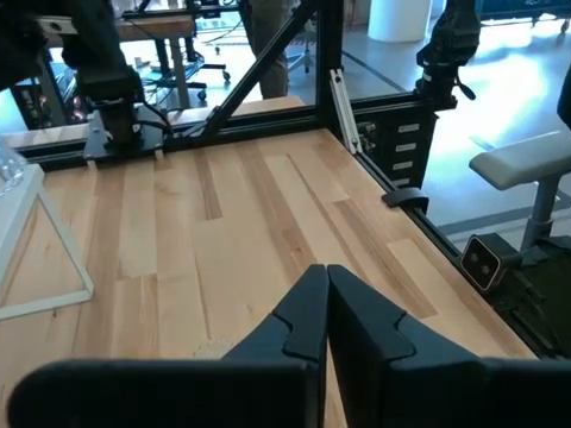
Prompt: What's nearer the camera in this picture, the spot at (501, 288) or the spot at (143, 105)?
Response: The spot at (501, 288).

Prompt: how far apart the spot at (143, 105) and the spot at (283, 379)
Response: Approximately 75.0 cm.

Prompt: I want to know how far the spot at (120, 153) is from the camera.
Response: Approximately 65.9 cm.

